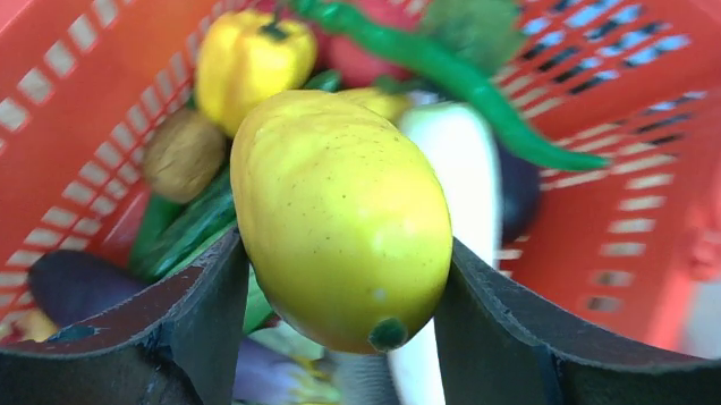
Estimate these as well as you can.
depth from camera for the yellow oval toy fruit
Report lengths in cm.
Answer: 10.7 centimetres
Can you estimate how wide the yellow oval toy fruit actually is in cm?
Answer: 5.1 centimetres
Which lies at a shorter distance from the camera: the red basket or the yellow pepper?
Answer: the red basket
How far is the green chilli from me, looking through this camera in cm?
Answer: 28.8 centimetres
